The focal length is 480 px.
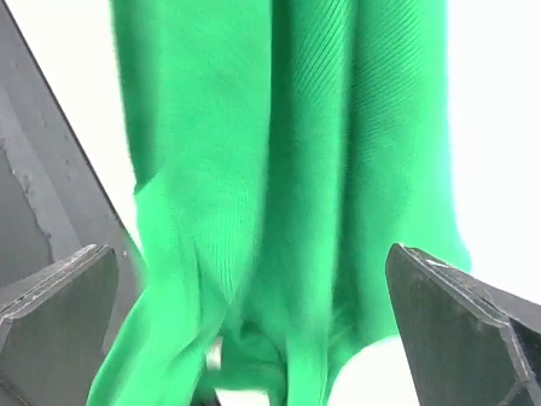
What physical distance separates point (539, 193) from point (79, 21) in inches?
16.94

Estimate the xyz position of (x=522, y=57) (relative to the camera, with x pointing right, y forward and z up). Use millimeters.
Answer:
(210, 399, 122)

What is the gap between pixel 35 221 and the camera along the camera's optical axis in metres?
0.412

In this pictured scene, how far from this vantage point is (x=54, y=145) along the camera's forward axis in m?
0.420

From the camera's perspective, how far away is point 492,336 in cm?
8.8

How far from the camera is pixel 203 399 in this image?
1.238ft

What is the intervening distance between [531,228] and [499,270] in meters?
0.042

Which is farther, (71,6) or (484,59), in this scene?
(71,6)

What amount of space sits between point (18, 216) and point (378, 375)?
0.333m

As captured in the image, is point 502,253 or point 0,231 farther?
point 0,231

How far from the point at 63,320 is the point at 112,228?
30.8 centimetres

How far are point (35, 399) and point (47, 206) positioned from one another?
0.351m

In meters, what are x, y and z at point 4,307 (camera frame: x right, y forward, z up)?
(-0.052, 0.090, -0.020)

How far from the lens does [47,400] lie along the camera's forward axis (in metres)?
0.102

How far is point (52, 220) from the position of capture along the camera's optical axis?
410 mm

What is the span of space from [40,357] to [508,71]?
0.414 m

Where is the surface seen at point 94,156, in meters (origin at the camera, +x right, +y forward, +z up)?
(-0.156, 0.416, 0.041)

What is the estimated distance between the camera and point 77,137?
16.53 inches

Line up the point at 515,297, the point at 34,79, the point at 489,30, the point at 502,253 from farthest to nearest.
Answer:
the point at 34,79
the point at 489,30
the point at 502,253
the point at 515,297

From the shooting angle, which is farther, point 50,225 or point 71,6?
point 71,6

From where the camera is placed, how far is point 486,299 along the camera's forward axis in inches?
3.87

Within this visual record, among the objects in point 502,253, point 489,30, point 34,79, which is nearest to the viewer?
point 502,253

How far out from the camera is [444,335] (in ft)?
0.358
